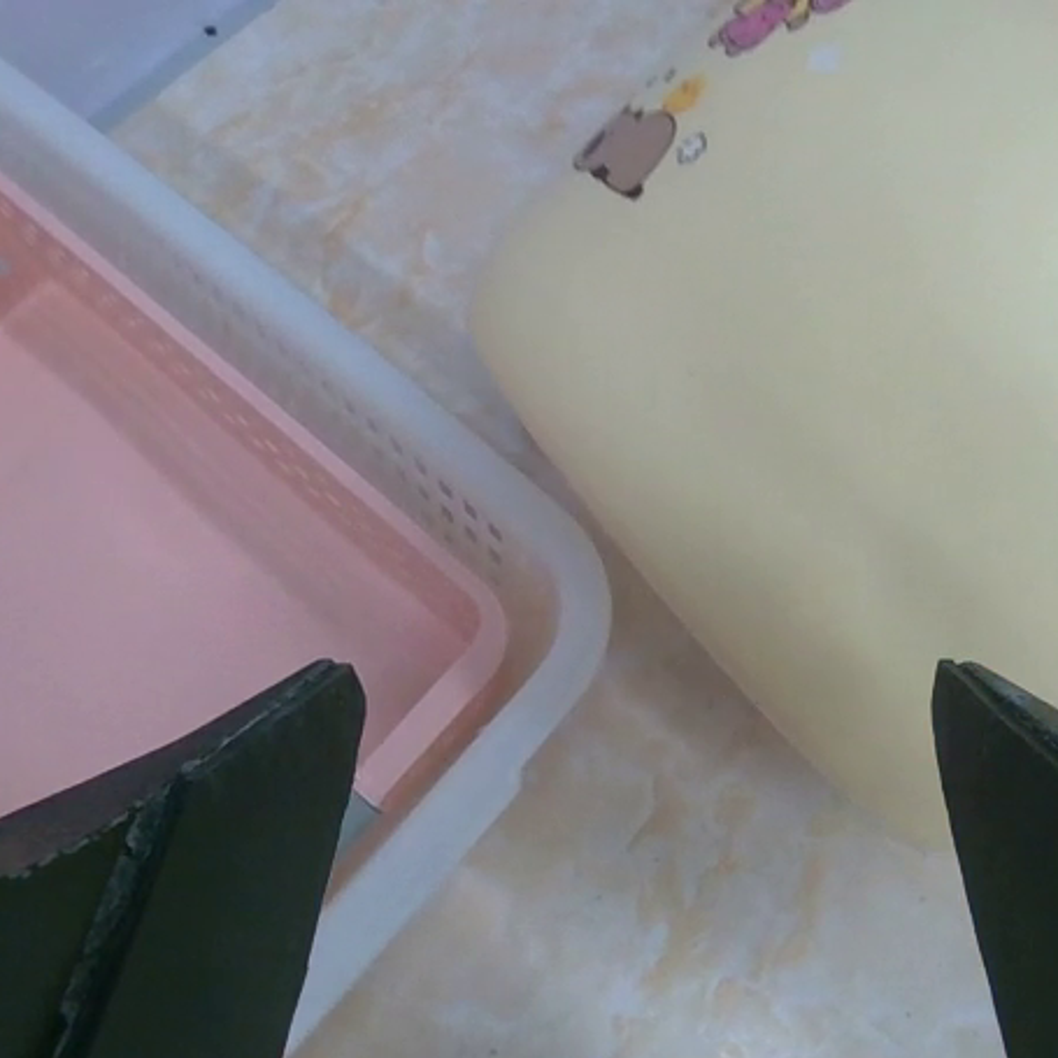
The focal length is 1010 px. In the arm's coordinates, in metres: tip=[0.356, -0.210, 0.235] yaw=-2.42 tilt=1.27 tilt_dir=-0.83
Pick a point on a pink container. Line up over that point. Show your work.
Pink container: at (5, 540)
Spot straight below the gripper: (674, 854)
Offset right in the picture: about -0.255 m
Offset up in the picture: about 0.113 m
Picture right, in the arm's axes = (cos(yaw), sin(yaw)) = (cos(-2.42), sin(-2.42)) = (-0.751, -0.661)
Picture up, in the arm's axes = (-sin(yaw), cos(yaw)) = (0.661, -0.751)
Move = offset right * picture right + offset up * picture up = -0.255 * (-0.751, -0.661) + 0.113 * (0.661, -0.751) = (0.266, 0.084) m
Target = tip + move = (0.356, -0.210) + (0.266, 0.084) = (0.622, -0.126) m
Length of the move = sqrt(0.266^2 + 0.084^2) = 0.279 m
Already lined up (within 0.02 m)? 0.279 >= 0.02, so no
